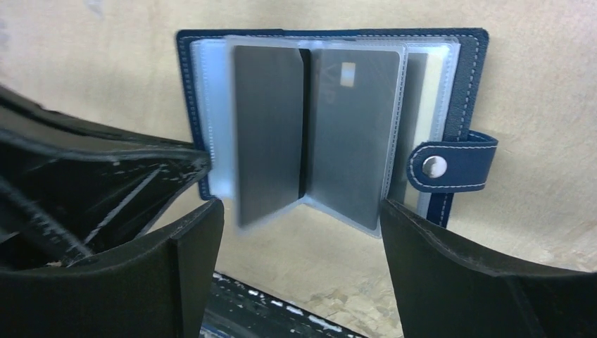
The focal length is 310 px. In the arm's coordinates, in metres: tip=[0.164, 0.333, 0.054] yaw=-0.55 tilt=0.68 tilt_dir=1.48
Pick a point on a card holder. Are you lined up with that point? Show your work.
Card holder: at (326, 165)
Where the gripper would land if it went straight down: (318, 186)
Gap right in the picture ~ 0.005 m
Gap up in the picture ~ 0.013 m
Picture right, in the arm's axes = (cos(yaw), sin(yaw)) = (cos(-0.55), sin(-0.55)) = (0.853, -0.523)
Picture up, in the arm's axes = (-sin(yaw), cos(yaw)) = (0.523, 0.853)
Move = gap right * picture right + gap up * picture up = 0.005 * (0.853, -0.523) + 0.013 * (0.523, 0.853) = (0.011, 0.008) m
Target = tip + move = (0.164, 0.333) + (0.011, 0.008) = (0.175, 0.341) m
Distance to move = sqrt(0.011**2 + 0.008**2) = 0.014 m
Lined up (within 0.02 m)? 0.014 < 0.02, so yes
